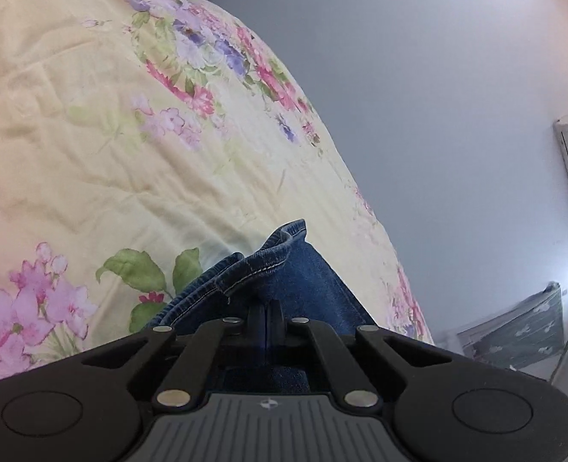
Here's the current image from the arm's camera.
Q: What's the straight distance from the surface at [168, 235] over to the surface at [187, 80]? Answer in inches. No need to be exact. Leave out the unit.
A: 10
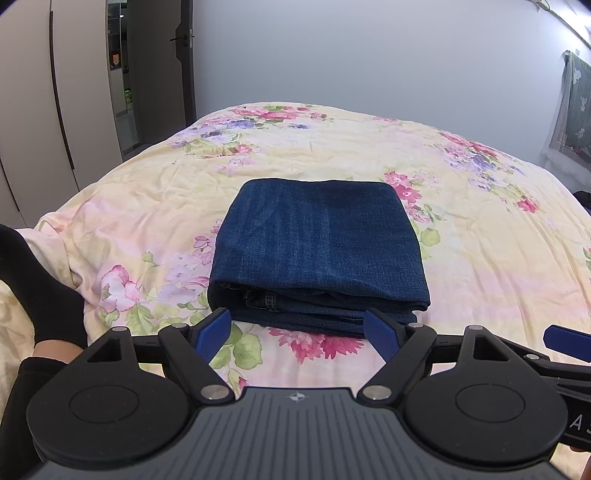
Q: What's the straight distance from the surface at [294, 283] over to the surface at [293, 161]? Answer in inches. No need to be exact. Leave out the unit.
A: 18
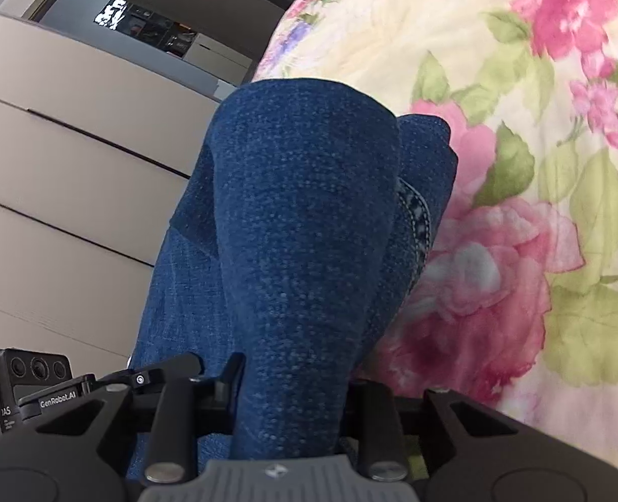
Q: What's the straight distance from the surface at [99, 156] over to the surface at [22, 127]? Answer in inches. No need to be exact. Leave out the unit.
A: 16
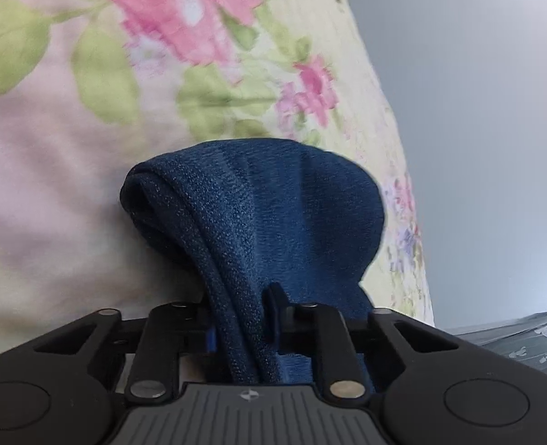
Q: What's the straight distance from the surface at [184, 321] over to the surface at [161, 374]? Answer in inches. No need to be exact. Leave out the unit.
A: 1
